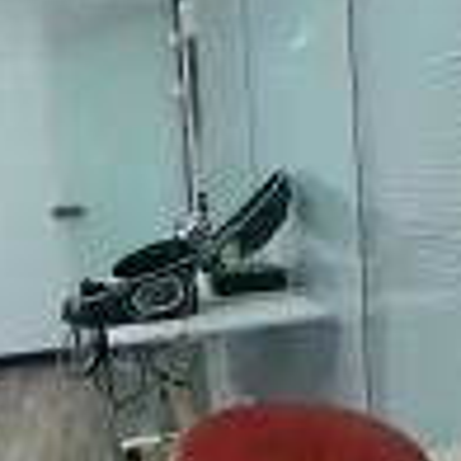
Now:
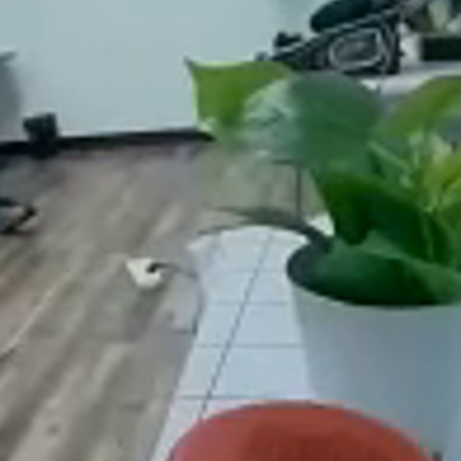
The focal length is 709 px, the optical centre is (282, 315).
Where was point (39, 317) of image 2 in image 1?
out of view
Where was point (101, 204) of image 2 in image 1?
out of view
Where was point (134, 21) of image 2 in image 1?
out of view
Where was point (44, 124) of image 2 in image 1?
out of view
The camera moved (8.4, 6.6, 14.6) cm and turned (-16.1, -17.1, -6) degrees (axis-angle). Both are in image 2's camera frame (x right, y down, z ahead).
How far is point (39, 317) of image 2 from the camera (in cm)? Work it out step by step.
In image 1: out of view, so can't triangulate
Depth by eye ≈ 242.6 cm
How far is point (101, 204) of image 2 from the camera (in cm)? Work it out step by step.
In image 1: out of view, so can't triangulate
Depth by eye ≈ 361.2 cm
